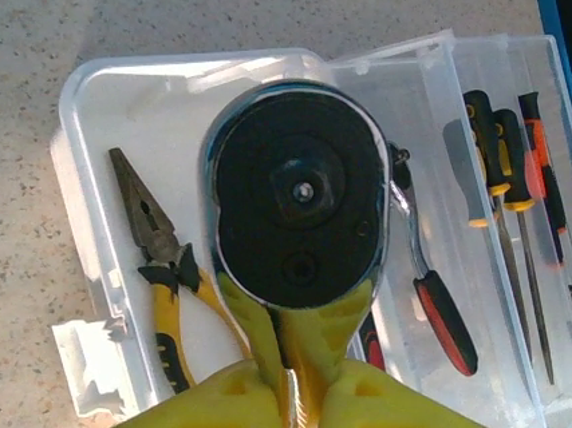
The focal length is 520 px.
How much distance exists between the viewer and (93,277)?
0.25 m

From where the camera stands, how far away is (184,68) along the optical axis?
251 mm

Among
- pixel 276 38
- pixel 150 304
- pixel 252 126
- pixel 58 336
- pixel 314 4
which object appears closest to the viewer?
pixel 252 126

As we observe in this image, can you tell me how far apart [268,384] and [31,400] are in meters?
0.23

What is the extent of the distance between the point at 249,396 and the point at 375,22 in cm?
41.1

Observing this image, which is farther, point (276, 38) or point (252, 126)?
point (276, 38)

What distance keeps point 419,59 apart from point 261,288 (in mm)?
243

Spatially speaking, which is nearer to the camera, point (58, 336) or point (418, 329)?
point (58, 336)

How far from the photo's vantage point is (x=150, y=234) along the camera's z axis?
0.29 m

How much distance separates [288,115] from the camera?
0.238 ft

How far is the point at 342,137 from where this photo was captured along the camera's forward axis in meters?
0.07

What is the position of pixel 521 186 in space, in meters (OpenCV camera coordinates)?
(0.141, -0.016, 0.309)

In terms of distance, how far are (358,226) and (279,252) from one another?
1.2cm

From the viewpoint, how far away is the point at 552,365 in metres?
0.32

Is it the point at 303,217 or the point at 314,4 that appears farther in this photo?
the point at 314,4

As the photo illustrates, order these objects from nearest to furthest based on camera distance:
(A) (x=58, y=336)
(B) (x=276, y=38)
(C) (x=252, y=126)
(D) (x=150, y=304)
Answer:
(C) (x=252, y=126) < (A) (x=58, y=336) < (D) (x=150, y=304) < (B) (x=276, y=38)

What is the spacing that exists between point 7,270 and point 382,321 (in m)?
0.20

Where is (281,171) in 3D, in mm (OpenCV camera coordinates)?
(-1, -6, 73)

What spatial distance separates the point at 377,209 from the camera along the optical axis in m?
0.07

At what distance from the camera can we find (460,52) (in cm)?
28.5

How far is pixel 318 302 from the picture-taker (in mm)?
76

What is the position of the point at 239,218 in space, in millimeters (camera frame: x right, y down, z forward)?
(-7, 1, 74)

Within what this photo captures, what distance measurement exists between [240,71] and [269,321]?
0.21 m
